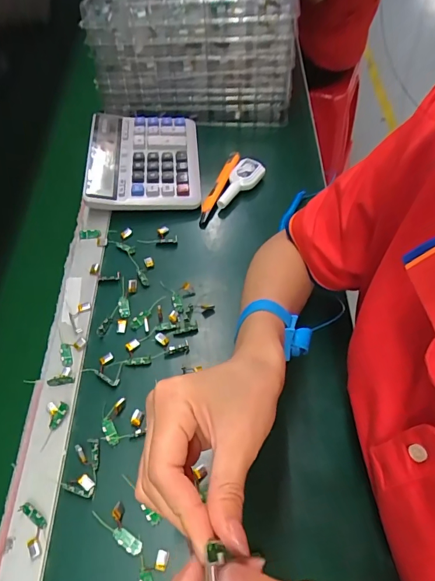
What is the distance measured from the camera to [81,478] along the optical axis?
1.234 feet

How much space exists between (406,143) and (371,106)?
156.4 cm

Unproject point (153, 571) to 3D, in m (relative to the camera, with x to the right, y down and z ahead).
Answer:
(-0.055, 0.240, 0.338)

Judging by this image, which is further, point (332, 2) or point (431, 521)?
point (332, 2)

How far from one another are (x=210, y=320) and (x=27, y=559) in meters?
0.291

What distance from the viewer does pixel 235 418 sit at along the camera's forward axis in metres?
0.226

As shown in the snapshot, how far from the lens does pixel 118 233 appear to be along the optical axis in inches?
21.50

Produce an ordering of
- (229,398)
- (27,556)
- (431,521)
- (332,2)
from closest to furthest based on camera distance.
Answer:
(229,398) < (431,521) < (27,556) < (332,2)

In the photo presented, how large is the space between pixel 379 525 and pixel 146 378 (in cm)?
26.1

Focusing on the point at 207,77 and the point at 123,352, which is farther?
the point at 207,77

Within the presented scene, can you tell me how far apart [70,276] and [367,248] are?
353mm

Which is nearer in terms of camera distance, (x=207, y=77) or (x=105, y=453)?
(x=105, y=453)

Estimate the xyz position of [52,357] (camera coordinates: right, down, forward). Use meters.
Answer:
(-0.185, 0.076, 0.451)

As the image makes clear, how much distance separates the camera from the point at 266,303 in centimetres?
33.5

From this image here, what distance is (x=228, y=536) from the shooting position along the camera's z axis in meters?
0.186

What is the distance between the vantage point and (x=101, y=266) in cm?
52.1

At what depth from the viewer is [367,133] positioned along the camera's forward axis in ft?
5.686

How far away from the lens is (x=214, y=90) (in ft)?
2.097

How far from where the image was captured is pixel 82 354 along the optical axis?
454mm

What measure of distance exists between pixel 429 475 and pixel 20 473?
35.4 centimetres

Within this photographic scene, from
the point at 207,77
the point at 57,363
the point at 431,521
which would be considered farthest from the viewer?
the point at 207,77

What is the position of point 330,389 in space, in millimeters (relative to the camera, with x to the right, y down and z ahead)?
(114, 102, 425)

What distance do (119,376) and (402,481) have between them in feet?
0.910
